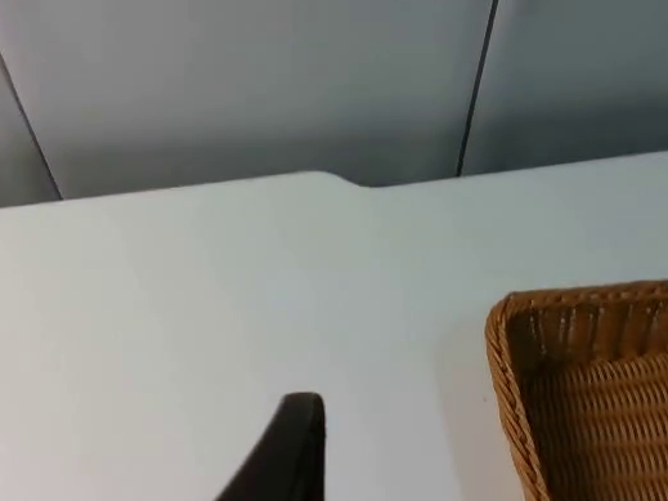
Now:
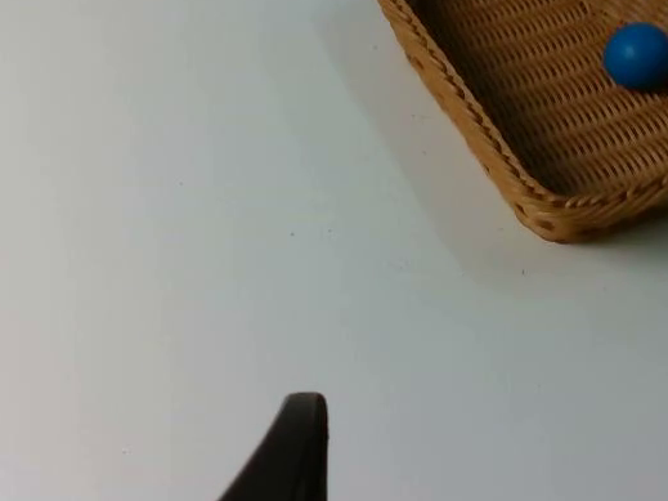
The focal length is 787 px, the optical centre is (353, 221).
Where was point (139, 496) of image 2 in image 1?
out of view
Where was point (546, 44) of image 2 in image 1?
[656, 458]
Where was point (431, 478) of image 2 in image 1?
out of view
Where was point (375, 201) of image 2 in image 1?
out of view
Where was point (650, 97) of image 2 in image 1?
out of view
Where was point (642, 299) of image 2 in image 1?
out of view
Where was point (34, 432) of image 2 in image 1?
out of view
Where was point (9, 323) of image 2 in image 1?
out of view
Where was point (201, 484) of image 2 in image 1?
out of view
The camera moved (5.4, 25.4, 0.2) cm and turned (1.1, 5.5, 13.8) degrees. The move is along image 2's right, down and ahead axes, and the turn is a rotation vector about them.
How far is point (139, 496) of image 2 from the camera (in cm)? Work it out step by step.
Same point in image 1: out of view, so can't triangulate
Estimated depth ≈ 37.5 cm
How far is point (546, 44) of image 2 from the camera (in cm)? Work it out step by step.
Same point in image 1: (656, 458)
Lens distortion: small
With the camera's turn undone = (656, 458) rotated by (-1.1, -5.5, -13.8) degrees = (621, 398)
Shift in y = 398 − 44 = 354 px
Pixels from centre = 398 − 221 = 177 px
Depth = (focal length × move down − pixels from centre × move ahead) / shift = (787 × 25.4 − 177 × 0.2) / 354 = (19989.8 − 35.4) / 354 = 19954.4 / 354 = 56.4 cm
